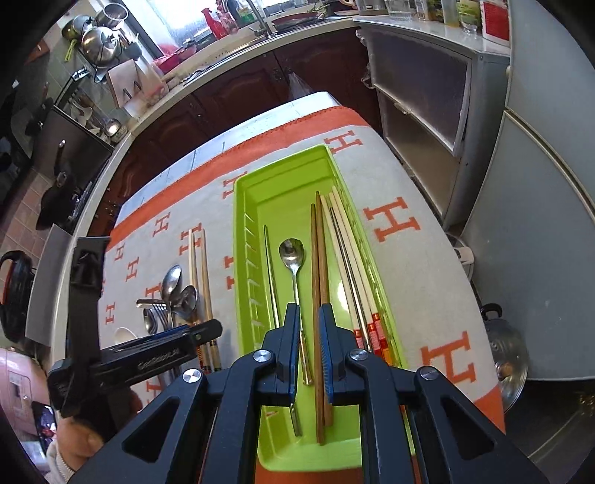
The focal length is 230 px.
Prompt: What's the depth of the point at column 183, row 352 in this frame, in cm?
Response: About 13.7 cm

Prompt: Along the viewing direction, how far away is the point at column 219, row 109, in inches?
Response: About 30.7 in

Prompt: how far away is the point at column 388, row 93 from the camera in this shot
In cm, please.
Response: About 68.0 cm

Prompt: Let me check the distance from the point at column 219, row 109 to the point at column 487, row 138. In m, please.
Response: About 0.979 m

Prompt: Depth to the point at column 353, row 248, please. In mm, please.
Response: About 214 mm

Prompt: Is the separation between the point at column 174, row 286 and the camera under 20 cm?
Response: Nope

